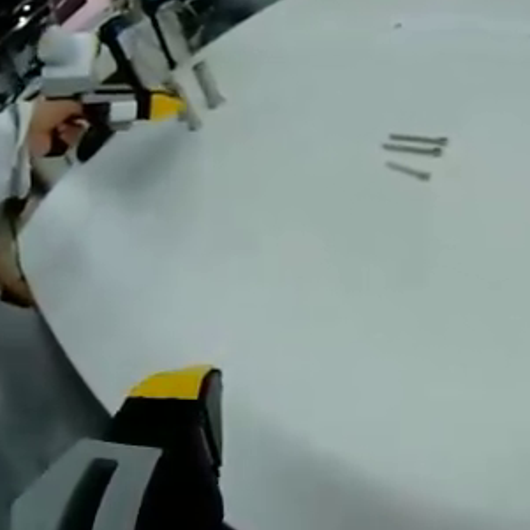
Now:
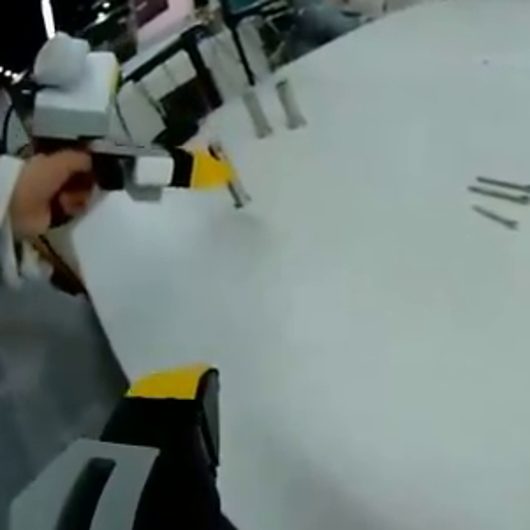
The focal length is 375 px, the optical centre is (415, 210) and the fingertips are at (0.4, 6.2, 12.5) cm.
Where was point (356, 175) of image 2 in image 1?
[275, 145]
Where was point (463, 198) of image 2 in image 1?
[378, 155]
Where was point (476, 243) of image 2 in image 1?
[391, 200]
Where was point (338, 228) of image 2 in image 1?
[261, 197]
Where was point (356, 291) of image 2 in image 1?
[281, 256]
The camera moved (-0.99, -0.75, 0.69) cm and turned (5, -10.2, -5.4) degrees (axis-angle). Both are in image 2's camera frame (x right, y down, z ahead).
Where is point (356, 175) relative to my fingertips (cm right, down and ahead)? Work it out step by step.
In image 1: (275, 145)
Lens distortion: small
With the camera's turn undone = (275, 145) rotated by (-5, 10.2, 5.4) degrees = (353, 171)
Parallax in y = 171 − 175 = -4 px, too small to triangulate
Estimated depth ≈ 35.9 cm
Right of the camera ≈ -5.8 cm
Down from the camera ≈ -3.4 cm
From the fingertips = (right, down, depth) − fingertips = (-5.8, -3.4, 35.9) − (0.4, 6.2, 12.5) = (-6.2, -9.6, 23.4) cm
Would the fingertips close on that exact spot? no
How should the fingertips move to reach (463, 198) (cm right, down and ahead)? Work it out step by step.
In image 1: (378, 155)
Lens distortion: too large to triangulate
Estimated depth ≈ 30.1 cm
Right of the camera = (x − centre x) × depth ÷ focal length = (463 − 415) × 30.1 ÷ 375 = 3.9 cm
Down from the camera = (y − centre y) × depth ÷ focal length = (198 − 210) × 30.1 ÷ 375 = -1.0 cm
From the fingertips = (right, down, depth) − fingertips = (3.9, -1.0, 30.1) − (0.4, 6.2, 12.5) = (3.5, -7.2, 17.6) cm
Would the fingertips close on that exact spot? no
